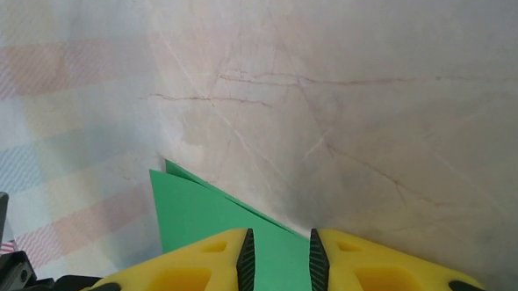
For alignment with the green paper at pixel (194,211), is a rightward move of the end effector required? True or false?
false
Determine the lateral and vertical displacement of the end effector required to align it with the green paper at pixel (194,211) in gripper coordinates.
left 3.4cm and down 2.1cm
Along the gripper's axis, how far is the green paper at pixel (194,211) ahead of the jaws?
3.6cm
